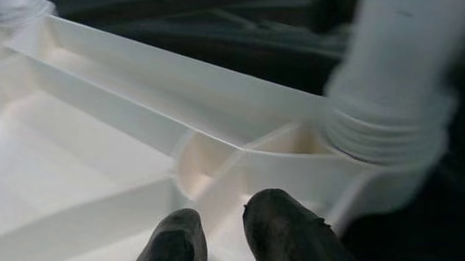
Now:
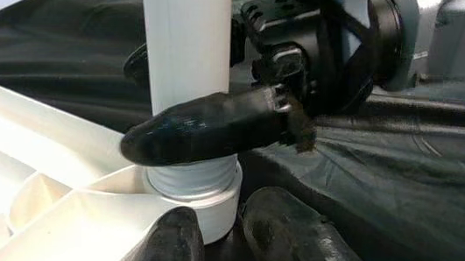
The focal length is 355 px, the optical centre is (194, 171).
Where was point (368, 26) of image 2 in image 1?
out of view
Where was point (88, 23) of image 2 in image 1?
out of view
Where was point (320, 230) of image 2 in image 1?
on the gripper
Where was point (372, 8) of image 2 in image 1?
out of view
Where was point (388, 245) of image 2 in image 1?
out of view
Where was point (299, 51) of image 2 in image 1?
out of view
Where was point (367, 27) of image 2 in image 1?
out of view
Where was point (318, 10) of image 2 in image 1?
out of view
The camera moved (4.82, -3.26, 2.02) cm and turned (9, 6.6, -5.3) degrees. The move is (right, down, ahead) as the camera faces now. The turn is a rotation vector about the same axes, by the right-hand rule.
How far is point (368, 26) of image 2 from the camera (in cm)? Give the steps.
In image 1: out of view, so can't triangulate
Depth: about 14.7 cm
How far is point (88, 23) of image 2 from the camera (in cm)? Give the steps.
In image 1: out of view, so can't triangulate
Depth: about 39.6 cm
